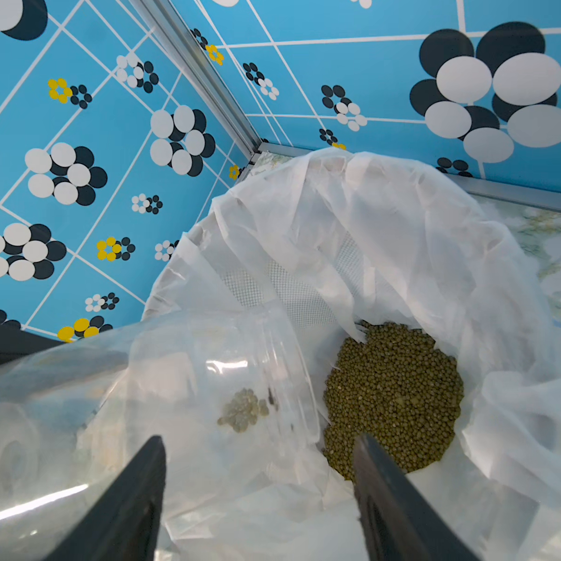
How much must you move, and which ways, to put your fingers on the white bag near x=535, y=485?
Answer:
Right 9 cm, down 2 cm, forward 0 cm.
